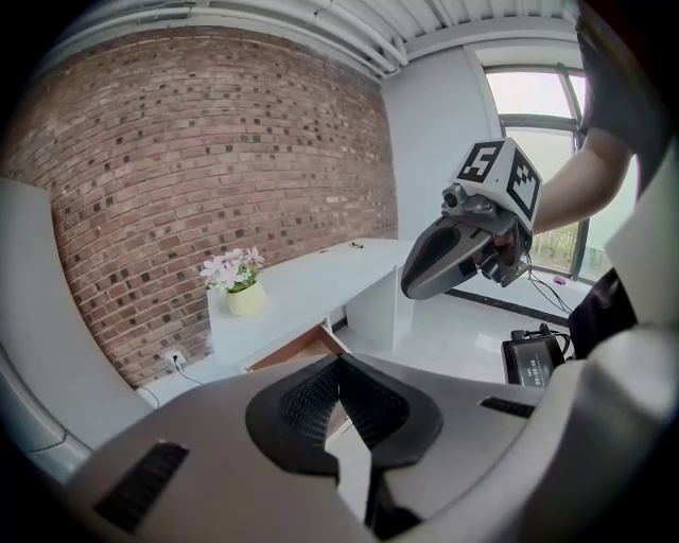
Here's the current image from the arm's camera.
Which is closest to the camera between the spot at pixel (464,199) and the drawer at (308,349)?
The spot at pixel (464,199).

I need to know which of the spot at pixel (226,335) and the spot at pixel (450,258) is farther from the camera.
The spot at pixel (226,335).

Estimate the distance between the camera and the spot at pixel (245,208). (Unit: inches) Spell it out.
Thirty-two inches.

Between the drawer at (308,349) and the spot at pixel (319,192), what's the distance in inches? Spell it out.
Forty-one inches.

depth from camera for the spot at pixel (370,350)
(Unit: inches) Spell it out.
Forty-six inches.

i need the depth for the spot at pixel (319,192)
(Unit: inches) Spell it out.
Forty-four inches.

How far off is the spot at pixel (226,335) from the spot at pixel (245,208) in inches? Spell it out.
Twenty-eight inches.

